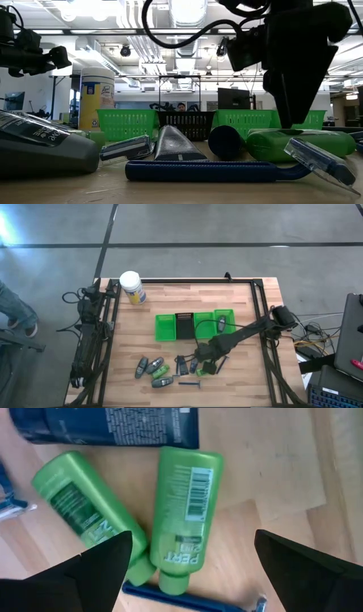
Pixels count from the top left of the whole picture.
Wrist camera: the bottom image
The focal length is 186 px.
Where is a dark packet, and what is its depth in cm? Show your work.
Location: (113, 424)
Opposite edges: (16, 428), (198, 428)
Apparent span = 198 - 16 = 182 px
Actual span ≈ 10.2 cm
Distance = focal length × actual span / apparent span = 186 × 10.2 / 182 = 10.4 cm
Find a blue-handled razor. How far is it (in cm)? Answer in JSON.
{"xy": [187, 598], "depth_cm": 15.1}
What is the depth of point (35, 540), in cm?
15.5
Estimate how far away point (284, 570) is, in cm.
8.2
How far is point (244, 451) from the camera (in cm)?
11.8
